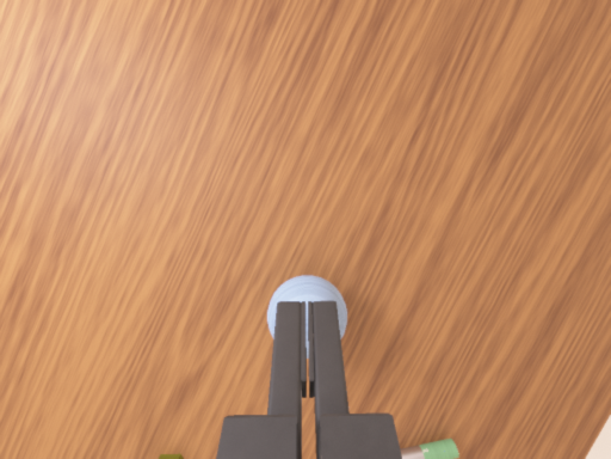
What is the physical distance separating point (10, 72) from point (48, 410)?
0.956 ft

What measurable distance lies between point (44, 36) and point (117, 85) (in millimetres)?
67

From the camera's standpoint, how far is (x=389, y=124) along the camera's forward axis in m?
0.24

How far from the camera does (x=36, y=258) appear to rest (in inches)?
9.59

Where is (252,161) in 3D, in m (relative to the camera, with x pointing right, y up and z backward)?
(-0.045, 0.057, -0.241)

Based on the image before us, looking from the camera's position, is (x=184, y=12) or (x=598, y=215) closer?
(x=184, y=12)

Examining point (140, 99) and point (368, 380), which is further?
point (368, 380)

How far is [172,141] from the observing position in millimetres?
238

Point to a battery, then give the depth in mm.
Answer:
[432,451], 254 mm

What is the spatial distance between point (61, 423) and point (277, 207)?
0.28m

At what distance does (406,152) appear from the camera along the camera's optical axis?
0.24 metres

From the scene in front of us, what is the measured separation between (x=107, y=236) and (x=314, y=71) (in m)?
0.22

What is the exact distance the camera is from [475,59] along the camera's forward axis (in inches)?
9.39

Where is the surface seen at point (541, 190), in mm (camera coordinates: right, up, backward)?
(207, 34, -249)

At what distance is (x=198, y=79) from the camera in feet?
0.77

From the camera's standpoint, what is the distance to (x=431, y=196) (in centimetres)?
24.7

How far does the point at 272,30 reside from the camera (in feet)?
0.77
